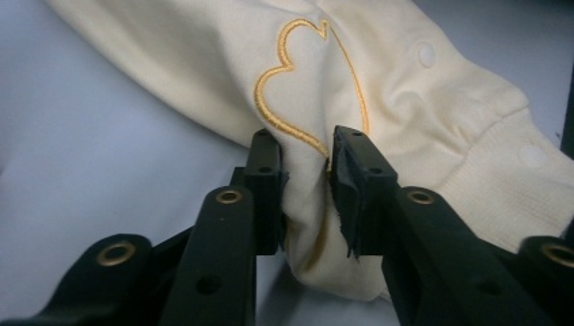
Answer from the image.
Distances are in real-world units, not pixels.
* **est. distance the point at x=48, y=189 to the point at x=364, y=97:** 121 mm
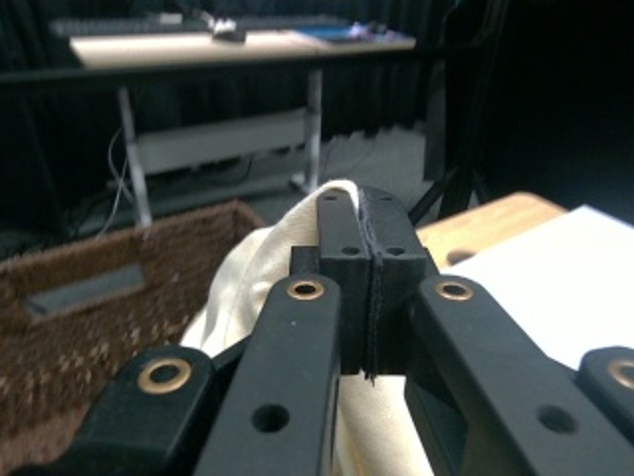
* **est. distance the point at x=119, y=250 to the point at x=10, y=233:** 1587 mm
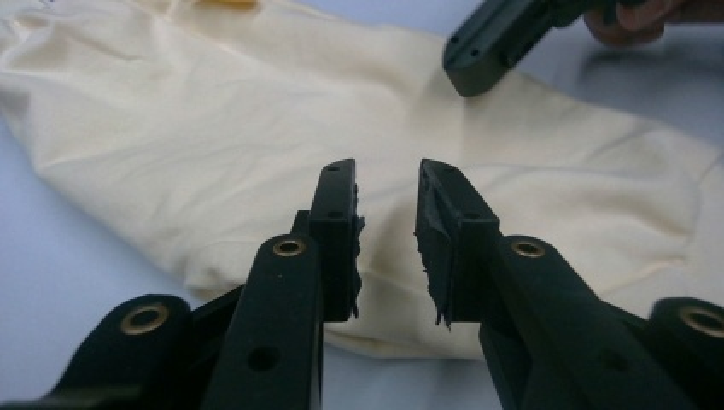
* **est. distance the point at x=366, y=209 to the point at x=164, y=289:** 89 mm
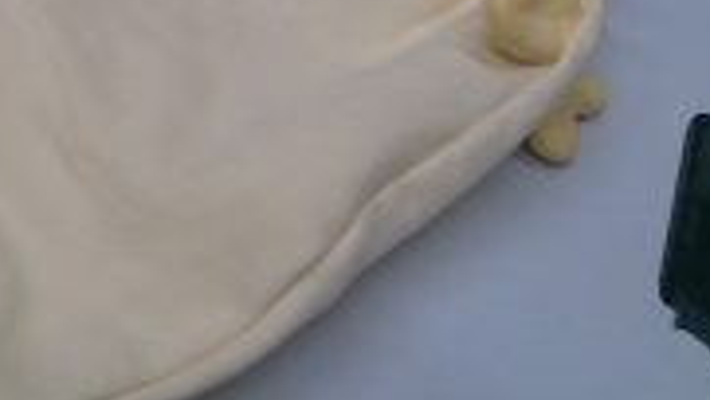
* **est. distance the point at x=539, y=127 to the point at x=358, y=335:** 93 mm
